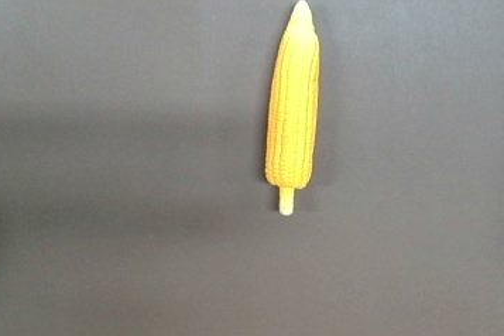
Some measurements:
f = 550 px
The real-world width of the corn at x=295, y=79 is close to 4 centimeters.
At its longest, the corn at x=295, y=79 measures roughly 21 centimeters.
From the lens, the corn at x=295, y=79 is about 51 centimeters away.
